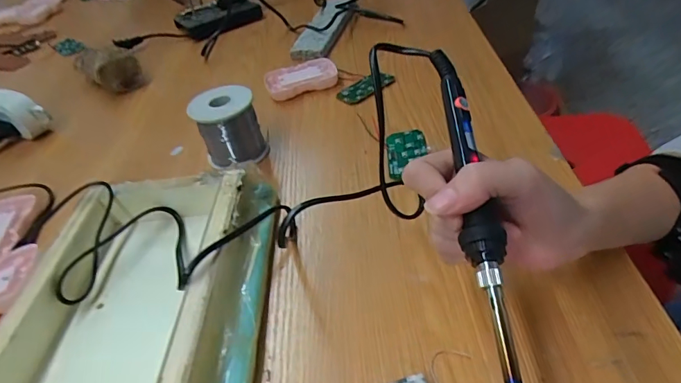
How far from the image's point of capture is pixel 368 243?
0.34 m

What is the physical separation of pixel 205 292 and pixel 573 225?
8.86 inches

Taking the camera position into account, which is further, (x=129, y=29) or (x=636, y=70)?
(x=636, y=70)

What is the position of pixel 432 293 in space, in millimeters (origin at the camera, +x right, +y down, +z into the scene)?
(65, 71, 307)

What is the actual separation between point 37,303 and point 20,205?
0.17 metres

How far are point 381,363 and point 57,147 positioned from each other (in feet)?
1.66

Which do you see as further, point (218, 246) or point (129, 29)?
point (129, 29)

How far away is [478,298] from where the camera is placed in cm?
28.8

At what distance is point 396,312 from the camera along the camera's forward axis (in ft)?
0.99

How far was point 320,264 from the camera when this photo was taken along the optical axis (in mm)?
338

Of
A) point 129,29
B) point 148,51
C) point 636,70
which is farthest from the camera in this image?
point 636,70

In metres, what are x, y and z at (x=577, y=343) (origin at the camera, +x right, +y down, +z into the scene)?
(0.144, 0.093, 0.263)

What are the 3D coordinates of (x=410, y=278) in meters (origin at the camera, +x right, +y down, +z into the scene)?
(0.051, 0.064, 0.319)

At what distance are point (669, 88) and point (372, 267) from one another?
1.88 meters

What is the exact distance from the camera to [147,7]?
2.931ft

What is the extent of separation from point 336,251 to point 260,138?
6.66 inches

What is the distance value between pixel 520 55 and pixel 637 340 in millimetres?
1232

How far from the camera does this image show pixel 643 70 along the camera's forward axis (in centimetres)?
178.2

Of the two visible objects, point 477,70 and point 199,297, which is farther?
point 477,70

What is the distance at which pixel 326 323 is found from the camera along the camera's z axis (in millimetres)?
304

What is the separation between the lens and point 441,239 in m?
0.25

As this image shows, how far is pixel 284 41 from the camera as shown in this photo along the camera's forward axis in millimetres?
711

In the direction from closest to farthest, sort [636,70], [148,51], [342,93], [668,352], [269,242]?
[668,352], [269,242], [342,93], [148,51], [636,70]
